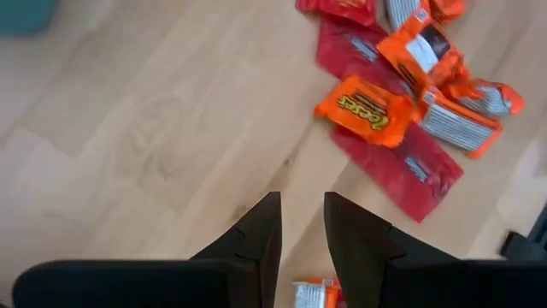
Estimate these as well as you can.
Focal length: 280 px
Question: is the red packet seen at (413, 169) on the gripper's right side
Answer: Yes.

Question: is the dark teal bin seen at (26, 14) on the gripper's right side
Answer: No.

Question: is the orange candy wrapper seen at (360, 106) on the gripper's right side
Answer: Yes.

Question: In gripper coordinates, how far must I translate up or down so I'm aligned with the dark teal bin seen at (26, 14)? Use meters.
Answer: up 0.084

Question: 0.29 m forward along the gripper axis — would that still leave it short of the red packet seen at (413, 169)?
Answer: No.

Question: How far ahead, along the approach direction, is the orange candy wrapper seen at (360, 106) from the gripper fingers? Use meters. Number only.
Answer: 0.131

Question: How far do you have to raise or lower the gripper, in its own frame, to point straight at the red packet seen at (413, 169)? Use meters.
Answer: down 0.036

